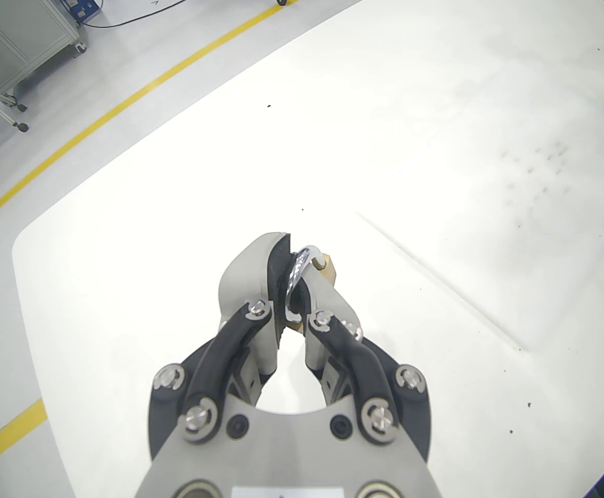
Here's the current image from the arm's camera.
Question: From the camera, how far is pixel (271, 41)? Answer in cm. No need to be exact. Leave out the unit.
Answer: 154

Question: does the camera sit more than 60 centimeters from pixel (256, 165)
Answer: No.

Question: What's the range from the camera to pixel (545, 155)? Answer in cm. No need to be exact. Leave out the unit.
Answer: 25

